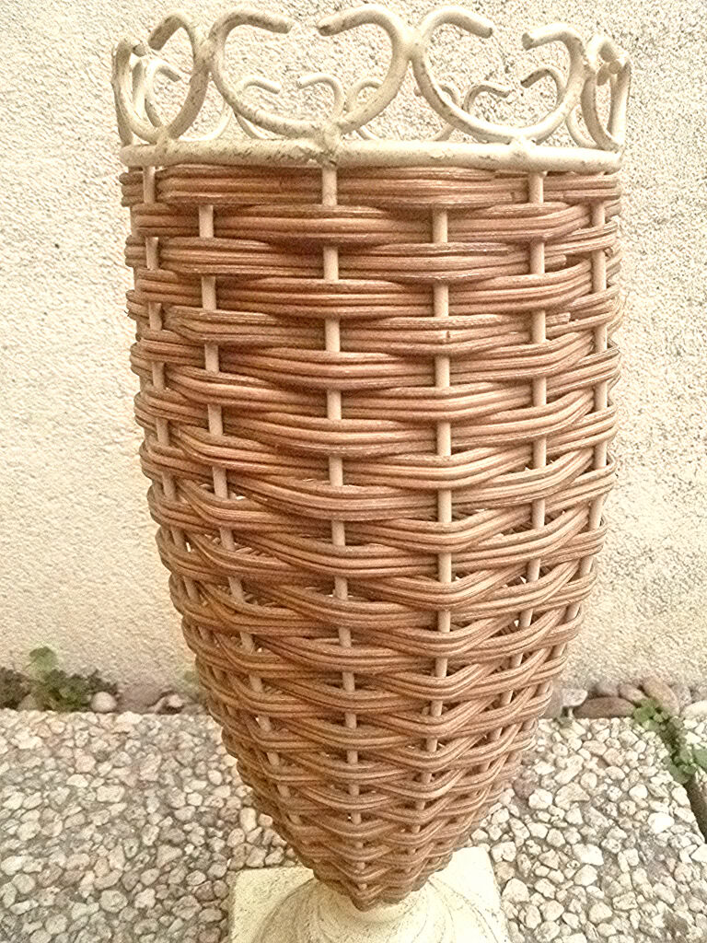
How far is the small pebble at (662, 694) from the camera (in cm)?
92.3
